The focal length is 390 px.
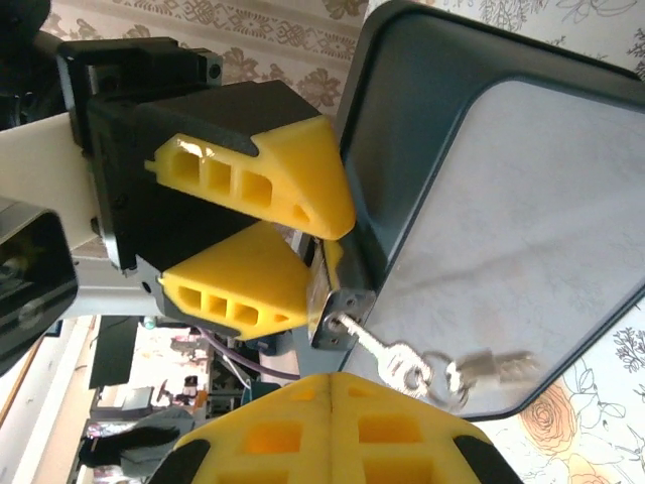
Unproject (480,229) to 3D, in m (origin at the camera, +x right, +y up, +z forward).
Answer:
(0.048, 0.004, 0.121)

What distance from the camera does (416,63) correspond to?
4.43 inches

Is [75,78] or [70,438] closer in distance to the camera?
[75,78]

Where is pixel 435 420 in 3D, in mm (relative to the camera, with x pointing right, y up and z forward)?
(19, -31, 67)

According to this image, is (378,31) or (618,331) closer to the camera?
(378,31)

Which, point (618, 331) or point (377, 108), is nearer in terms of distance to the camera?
point (377, 108)

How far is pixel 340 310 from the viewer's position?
0.405 ft

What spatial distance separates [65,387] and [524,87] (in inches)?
188.36

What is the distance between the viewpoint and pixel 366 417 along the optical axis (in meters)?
0.07

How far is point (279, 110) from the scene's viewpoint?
0.422 ft

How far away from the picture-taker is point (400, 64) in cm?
12.0

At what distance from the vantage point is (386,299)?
5.18 inches

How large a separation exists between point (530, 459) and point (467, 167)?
0.19 meters

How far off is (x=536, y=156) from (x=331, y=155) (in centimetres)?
6.0

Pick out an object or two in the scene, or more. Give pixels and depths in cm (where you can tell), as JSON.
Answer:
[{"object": "dark-blue block", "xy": [403, 61], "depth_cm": 11.9}, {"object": "padlock", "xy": [336, 308], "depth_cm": 12.3}, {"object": "key", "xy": [388, 353], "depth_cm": 12.2}, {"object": "small ring", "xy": [440, 368]}]

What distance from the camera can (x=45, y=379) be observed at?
388.5 cm

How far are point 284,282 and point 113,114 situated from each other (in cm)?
8.0

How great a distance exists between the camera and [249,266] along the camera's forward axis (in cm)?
15.5
